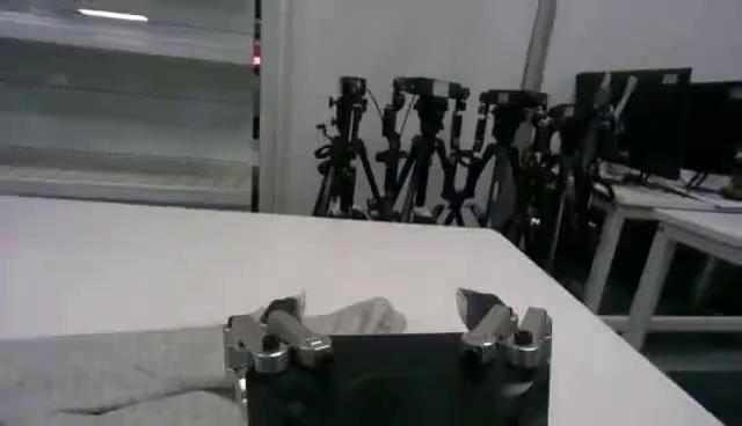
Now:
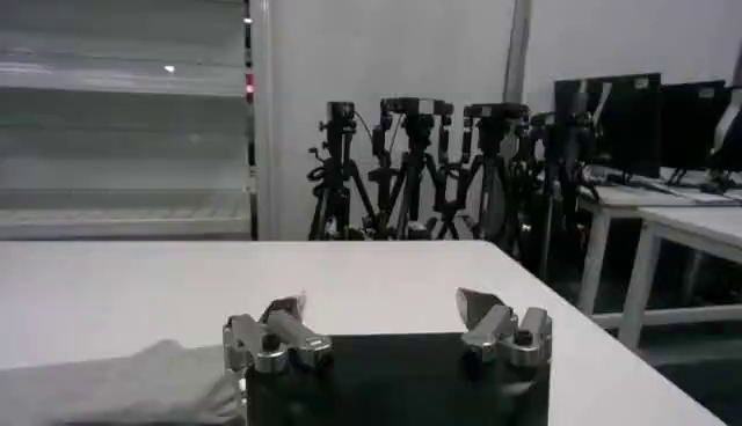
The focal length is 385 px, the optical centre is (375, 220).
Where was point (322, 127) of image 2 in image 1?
[332, 103]
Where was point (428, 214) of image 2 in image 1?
[435, 201]
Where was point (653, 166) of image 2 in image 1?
[673, 167]
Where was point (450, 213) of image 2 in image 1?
[458, 202]
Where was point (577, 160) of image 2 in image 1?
[594, 155]
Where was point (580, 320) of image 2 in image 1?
[587, 318]
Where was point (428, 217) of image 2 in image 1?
[435, 203]
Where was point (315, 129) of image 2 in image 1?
[325, 104]
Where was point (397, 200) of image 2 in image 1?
[404, 184]
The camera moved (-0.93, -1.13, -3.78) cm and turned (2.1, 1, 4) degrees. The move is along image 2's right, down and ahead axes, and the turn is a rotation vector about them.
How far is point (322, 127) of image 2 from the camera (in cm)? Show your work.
Match in image 1: (332, 103)
Lens distortion: small
Without the rotation = (332, 103) rotated by (-2.1, -1, -4) degrees = (318, 121)
Disparity in y = 121 - 127 = -6 px, too small to triangulate
Depth ~ 120.9 cm
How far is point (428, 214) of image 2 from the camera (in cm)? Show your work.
Match in image 1: (435, 201)
Lens distortion: small
Without the rotation = (435, 201) rotated by (-2.1, -1, -4) degrees = (427, 211)
Disparity in y = 211 - 214 = -3 px, too small to triangulate
Depth ~ 149.3 cm
